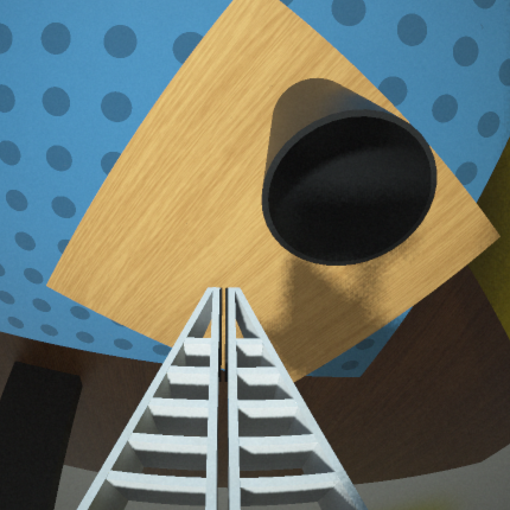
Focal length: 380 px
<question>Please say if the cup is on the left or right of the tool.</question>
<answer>right</answer>
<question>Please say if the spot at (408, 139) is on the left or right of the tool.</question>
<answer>right</answer>
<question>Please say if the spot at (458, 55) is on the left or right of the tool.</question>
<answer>right</answer>
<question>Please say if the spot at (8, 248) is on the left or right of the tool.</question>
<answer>left</answer>
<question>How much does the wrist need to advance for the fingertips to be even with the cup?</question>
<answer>12 centimeters</answer>
